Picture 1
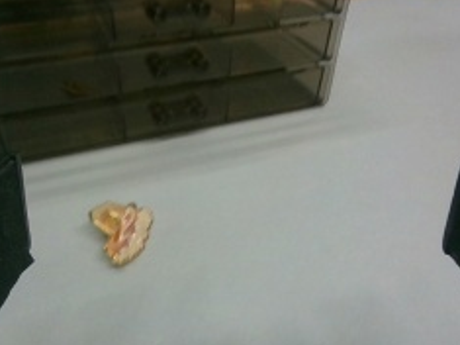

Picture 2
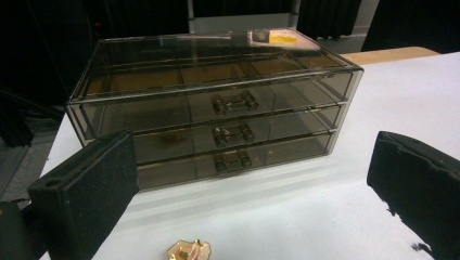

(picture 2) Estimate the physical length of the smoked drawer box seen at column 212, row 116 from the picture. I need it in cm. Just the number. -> 23.4
